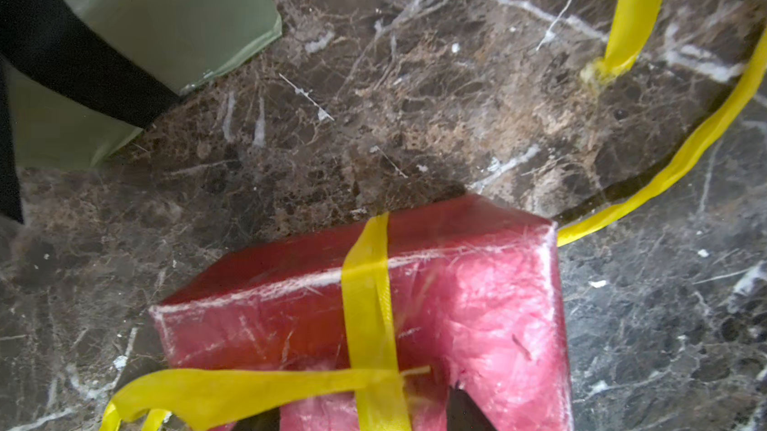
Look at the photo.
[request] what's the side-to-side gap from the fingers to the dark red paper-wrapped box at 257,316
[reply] left: 3cm
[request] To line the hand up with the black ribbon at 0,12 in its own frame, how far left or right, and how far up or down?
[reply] left: 10cm, up: 10cm
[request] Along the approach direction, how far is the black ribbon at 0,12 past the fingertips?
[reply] 4cm
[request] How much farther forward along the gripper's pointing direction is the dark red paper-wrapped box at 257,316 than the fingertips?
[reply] 1cm
